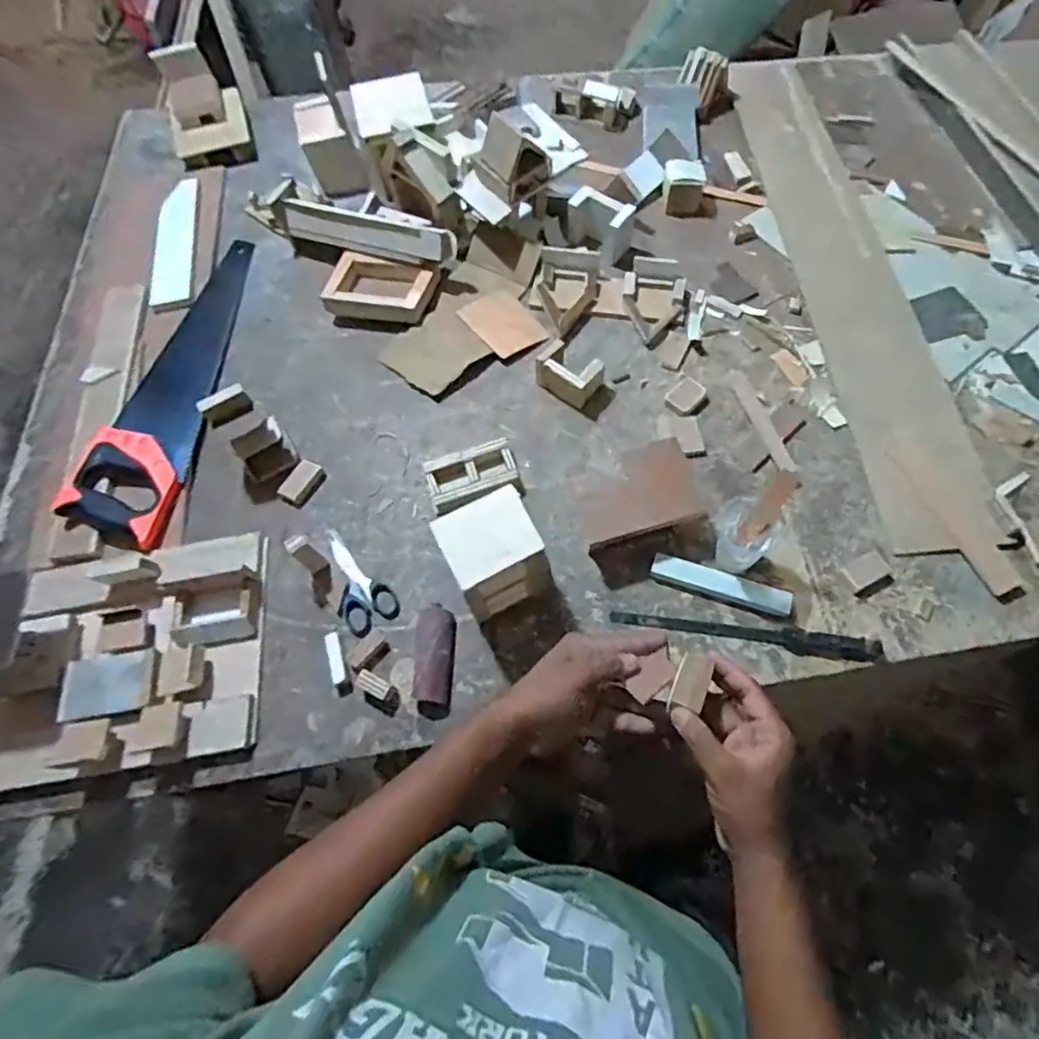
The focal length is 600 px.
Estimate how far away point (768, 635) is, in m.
0.692
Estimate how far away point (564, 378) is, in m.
0.807
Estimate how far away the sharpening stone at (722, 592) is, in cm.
71.3
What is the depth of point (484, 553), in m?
0.625
